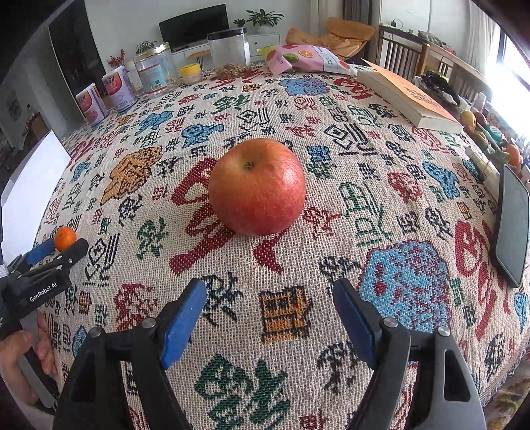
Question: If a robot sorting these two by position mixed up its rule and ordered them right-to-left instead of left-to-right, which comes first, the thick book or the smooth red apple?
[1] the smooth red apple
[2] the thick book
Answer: 2

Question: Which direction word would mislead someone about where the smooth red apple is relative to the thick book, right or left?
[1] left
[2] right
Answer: 2

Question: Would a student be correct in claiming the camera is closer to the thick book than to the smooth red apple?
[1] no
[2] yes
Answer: 1

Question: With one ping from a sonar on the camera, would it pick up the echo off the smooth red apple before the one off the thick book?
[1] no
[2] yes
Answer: 2

